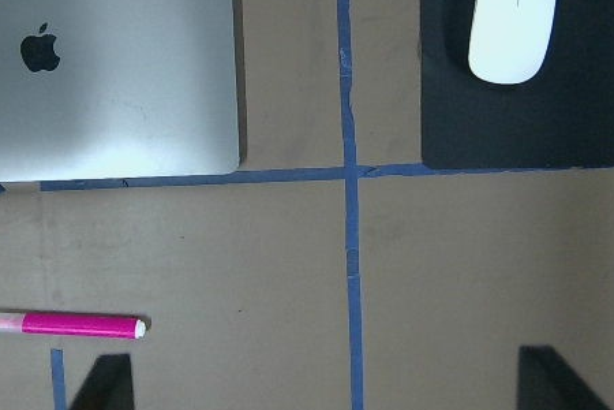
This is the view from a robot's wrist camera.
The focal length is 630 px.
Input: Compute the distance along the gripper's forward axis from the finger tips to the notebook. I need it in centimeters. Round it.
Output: Close to 34 cm.
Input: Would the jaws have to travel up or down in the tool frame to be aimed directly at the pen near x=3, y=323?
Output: Move down.
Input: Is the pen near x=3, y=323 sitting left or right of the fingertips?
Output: I'm going with left.
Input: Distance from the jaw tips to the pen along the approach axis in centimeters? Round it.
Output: 34 cm along the approach axis.
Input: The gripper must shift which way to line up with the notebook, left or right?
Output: Looks like left.
